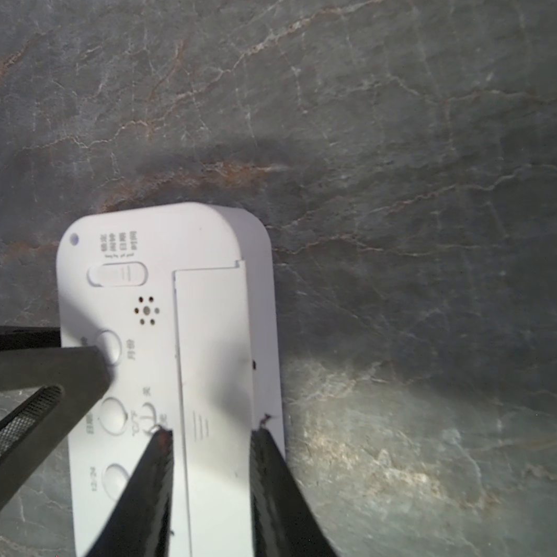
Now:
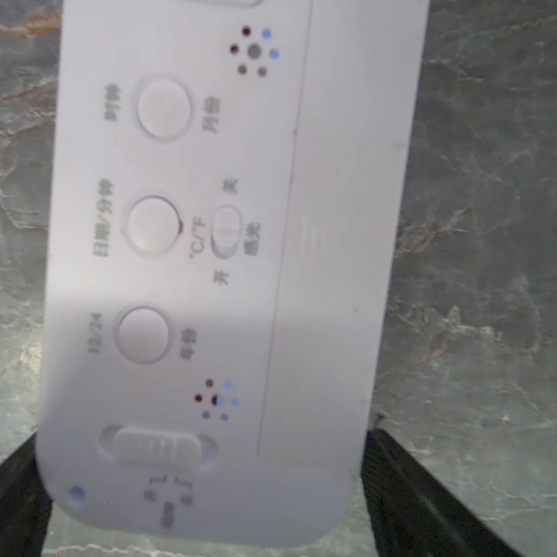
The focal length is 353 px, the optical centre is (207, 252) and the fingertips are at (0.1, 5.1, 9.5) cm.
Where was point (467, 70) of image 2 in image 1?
[366, 242]
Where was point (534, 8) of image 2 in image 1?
[424, 183]
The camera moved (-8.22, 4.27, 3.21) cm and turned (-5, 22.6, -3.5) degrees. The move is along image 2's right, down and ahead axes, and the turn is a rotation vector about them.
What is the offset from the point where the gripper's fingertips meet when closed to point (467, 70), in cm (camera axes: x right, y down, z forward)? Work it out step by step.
In image 1: (366, 242)
Lens distortion: small
With the camera's turn undone = (366, 242) rotated by (5, -22.6, 3.5) degrees = (219, 218)
Parallax in x = 219 - 467 = -248 px
Pixels from centre = 219 - 207 = 12 px
Depth = (focal length · move right - pixels from centre · move ahead) / parallax = (353 · (-8.22) - 12 · 3.21) / (-248) = (-2901.66 - 38.52) / (-248) = -2940.18 / (-248) = 11.9 cm
Right of the camera ≈ 8.8 cm
Down from the camera ≈ -5.7 cm
From the fingertips = (right, down, depth) - fingertips = (8.8, -5.7, 11.9) - (0.1, 5.1, 9.5) = (8.7, -10.8, 2.4) cm
Between the fingers? no
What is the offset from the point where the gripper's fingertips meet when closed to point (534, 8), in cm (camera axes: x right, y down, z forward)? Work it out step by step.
In image 1: (424, 183)
Lens distortion: small
With the camera's turn undone = (424, 183) rotated by (5, -22.6, 3.5) degrees = (269, 170)
Parallax in x = 269 - 534 = -265 px
Pixels from centre = 269 - 207 = 62 px
Depth = (focal length · move right - pixels from centre · move ahead) / parallax = (353 · (-8.22) - 62 · 3.21) / (-265) = (-2901.66 - 199.02) / (-265) = -3100.68 / (-265) = 11.7 cm
Right of the camera ≈ 10.9 cm
Down from the camera ≈ -7.6 cm
From the fingertips = (right, down, depth) - fingertips = (10.9, -7.6, 11.7) - (0.1, 5.1, 9.5) = (10.8, -12.7, 2.2) cm
Between the fingers? no
